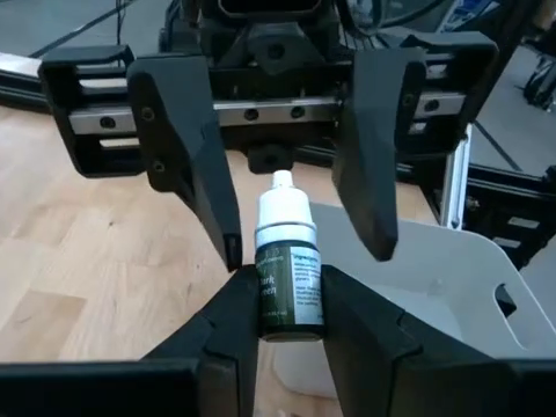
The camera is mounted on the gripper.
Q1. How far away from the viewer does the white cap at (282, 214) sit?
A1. Its depth is about 10.6 cm.

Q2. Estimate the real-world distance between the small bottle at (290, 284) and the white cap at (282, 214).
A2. My estimate is 2.0 cm.

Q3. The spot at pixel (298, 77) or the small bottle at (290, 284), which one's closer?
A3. Going with the small bottle at (290, 284).

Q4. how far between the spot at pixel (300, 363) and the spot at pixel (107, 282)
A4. Best guess: 17.9 cm.

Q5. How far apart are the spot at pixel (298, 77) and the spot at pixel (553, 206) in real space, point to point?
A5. My estimate is 58.3 cm.

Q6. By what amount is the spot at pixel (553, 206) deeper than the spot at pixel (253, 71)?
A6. It's 42.7 cm deeper.

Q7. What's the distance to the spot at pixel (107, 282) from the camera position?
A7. The camera is 31.4 cm from the spot at pixel (107, 282).

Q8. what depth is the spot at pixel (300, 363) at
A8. Around 25.3 cm.

